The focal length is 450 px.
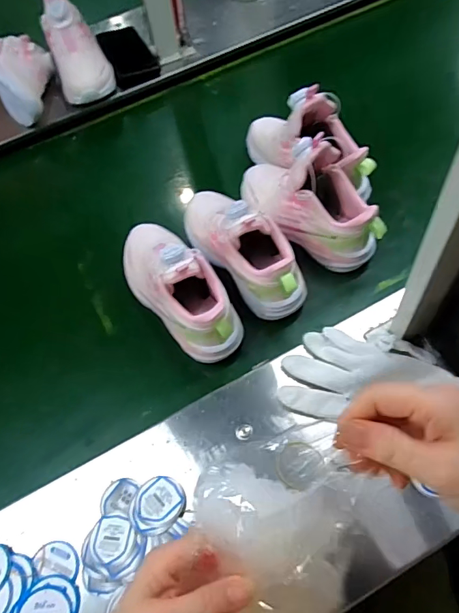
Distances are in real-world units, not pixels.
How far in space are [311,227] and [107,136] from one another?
0.450 meters

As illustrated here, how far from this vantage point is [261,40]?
2.586 ft

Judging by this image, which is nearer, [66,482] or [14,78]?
[66,482]

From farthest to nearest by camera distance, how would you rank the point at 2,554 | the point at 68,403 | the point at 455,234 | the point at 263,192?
the point at 263,192 > the point at 68,403 > the point at 2,554 > the point at 455,234

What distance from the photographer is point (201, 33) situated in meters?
0.910

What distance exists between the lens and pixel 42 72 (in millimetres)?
769

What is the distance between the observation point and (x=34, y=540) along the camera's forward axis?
0.431 m

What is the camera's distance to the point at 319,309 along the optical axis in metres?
0.576

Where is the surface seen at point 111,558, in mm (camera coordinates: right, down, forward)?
(-110, 235, 409)

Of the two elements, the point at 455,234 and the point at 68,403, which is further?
the point at 68,403

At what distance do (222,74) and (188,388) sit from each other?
592 millimetres

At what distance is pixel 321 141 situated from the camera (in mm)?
518

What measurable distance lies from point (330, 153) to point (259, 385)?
292mm

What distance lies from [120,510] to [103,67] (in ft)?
2.240

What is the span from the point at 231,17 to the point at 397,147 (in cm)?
43.1

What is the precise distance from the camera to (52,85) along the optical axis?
813mm

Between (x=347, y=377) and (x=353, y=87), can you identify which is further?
(x=353, y=87)

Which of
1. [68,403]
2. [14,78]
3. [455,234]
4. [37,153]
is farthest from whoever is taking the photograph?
[37,153]

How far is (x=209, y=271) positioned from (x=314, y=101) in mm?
259

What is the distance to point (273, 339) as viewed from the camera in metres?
0.563

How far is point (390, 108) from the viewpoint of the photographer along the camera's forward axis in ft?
2.370

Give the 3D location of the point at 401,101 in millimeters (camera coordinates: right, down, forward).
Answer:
(269, -317, 706)

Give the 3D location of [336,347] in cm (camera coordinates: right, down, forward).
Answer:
(11.8, 4.6, 48.9)
